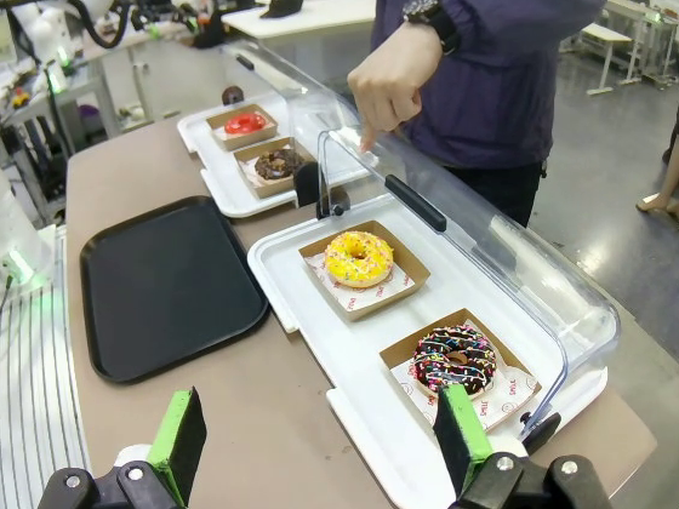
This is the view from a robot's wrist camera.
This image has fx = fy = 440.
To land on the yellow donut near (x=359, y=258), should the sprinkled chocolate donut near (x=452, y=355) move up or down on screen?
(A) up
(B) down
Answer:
A
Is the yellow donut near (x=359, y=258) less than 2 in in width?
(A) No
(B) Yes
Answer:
A
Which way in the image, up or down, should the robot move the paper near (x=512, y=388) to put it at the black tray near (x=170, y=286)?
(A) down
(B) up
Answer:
B
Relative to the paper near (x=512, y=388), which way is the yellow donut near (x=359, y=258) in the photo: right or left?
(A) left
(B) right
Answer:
A
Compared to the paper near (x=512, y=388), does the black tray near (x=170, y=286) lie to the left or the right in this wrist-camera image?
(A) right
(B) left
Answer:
B
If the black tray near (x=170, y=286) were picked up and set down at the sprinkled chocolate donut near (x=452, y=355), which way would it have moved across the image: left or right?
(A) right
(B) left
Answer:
A
